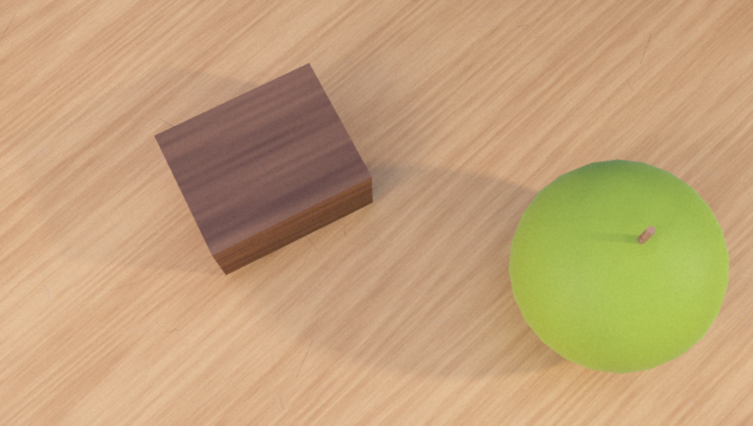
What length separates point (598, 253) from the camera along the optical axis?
271 mm

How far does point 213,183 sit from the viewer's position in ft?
1.02

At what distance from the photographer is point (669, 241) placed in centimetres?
27.1

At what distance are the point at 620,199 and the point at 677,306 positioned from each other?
35 mm

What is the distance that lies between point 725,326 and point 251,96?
0.598 ft

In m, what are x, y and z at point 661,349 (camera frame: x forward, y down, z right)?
(0.277, 0.040, 0.084)

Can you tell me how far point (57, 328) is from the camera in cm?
32.7

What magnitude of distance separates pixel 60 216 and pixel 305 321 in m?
0.10

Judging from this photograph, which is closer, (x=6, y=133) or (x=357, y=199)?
(x=357, y=199)

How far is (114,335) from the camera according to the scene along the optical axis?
0.33 meters

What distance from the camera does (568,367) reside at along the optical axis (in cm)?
32.2

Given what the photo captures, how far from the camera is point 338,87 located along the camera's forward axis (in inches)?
13.91

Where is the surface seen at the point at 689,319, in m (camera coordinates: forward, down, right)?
(0.274, 0.031, 0.091)

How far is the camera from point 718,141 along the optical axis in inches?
13.60

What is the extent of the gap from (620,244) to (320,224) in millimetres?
110

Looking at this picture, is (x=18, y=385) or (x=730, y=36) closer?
(x=18, y=385)

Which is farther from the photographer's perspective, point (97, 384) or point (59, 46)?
point (59, 46)

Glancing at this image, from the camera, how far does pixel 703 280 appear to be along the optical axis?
27.2cm

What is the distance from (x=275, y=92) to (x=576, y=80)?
11.5 centimetres

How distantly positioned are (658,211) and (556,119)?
84mm

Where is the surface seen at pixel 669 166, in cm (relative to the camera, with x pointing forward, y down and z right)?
(34.3, -1.7, 10.7)
